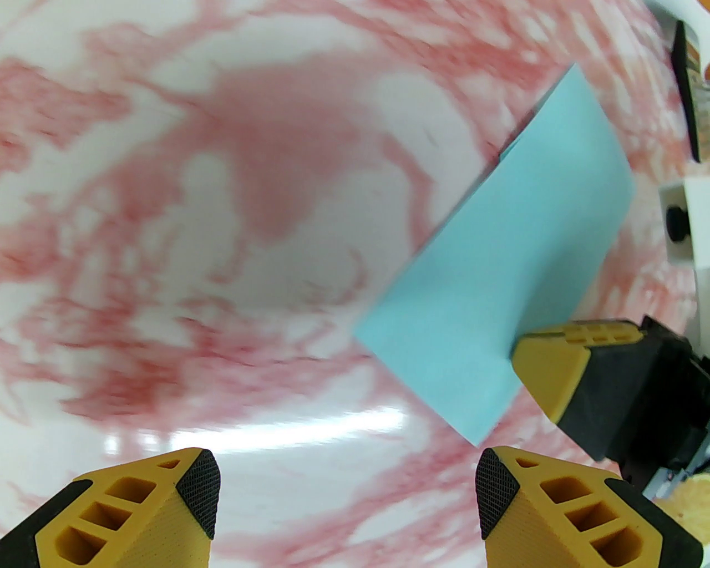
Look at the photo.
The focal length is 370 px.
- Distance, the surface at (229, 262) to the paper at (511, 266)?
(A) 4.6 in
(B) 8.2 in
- A
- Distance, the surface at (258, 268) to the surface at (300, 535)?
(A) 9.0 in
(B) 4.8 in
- B
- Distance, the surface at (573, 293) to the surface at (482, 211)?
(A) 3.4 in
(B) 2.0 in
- A
